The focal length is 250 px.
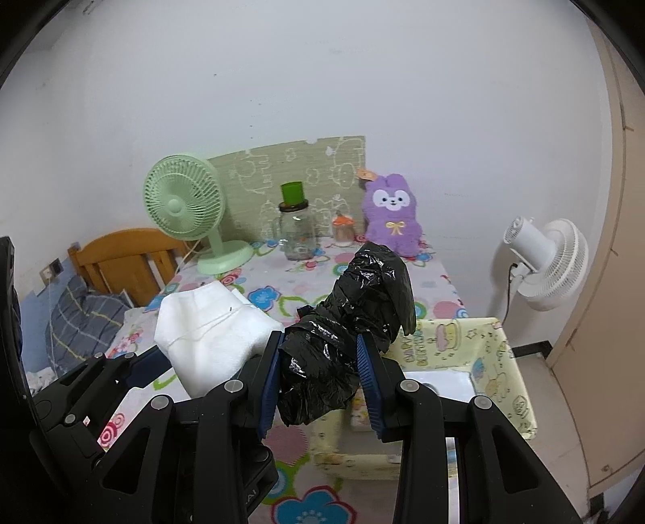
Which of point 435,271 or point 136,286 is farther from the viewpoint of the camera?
point 136,286

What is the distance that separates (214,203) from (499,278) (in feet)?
3.052

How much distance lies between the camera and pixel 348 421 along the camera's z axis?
0.252 m

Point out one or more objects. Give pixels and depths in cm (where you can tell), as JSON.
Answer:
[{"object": "green desk fan", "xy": [190, 210], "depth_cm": 47.7}, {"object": "rabbit", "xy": [393, 220], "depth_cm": 54.9}, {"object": "crumpled black plastic bag", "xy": [355, 323], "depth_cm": 11.8}, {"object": "white fan", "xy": [552, 262]}, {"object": "pale yellow fabric bin", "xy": [500, 363], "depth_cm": 20.2}]

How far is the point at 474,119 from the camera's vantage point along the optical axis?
0.483 meters

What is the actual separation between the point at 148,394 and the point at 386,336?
1.301ft

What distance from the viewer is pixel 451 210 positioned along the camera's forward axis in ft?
2.100

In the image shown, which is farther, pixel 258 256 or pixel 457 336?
pixel 258 256

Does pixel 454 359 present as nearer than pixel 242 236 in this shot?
Yes

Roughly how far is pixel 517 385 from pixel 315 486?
229 mm

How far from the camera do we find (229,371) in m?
0.117

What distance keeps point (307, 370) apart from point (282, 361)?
0.038 ft

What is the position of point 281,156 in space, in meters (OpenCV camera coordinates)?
(-0.105, -0.325, 0.616)

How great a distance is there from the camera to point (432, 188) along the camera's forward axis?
615mm

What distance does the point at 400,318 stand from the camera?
0.123 metres

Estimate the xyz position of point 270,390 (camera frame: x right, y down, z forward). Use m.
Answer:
(-0.018, 0.042, 0.083)

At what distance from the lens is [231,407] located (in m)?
0.069

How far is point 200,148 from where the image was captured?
60.6cm
